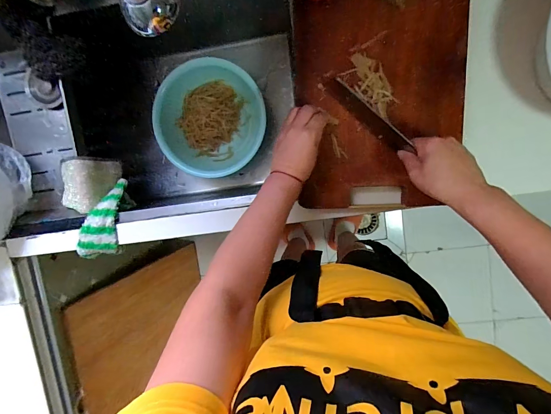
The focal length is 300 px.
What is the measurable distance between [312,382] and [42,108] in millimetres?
686

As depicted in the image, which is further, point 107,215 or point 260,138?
point 260,138

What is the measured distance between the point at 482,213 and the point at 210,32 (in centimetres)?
72.7

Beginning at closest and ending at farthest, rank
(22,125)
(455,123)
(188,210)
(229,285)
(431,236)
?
(229,285) → (455,123) → (188,210) → (22,125) → (431,236)

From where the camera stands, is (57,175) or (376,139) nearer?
(376,139)

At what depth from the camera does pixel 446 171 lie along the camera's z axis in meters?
0.355

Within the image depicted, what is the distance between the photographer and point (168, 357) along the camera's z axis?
0.251 metres

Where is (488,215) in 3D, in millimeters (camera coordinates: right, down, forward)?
(229, 9, 320)

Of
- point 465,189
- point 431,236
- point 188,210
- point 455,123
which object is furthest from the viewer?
point 431,236

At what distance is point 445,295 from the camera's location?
1209mm

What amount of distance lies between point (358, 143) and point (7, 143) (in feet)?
2.175

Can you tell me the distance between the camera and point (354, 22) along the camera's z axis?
0.450 meters

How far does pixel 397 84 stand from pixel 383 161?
119 mm

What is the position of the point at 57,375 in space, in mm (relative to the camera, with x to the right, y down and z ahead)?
(-493, 380, 671)

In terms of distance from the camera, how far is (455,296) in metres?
1.201

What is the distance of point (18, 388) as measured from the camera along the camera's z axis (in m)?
0.702

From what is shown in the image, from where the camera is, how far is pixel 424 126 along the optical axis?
1.491 feet

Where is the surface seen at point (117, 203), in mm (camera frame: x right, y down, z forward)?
(-296, -6, 556)

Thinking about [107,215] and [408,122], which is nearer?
[408,122]

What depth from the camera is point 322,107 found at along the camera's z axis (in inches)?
18.60

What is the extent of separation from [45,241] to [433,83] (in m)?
0.758

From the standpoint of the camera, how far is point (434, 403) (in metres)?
0.189

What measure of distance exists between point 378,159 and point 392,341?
0.985 feet
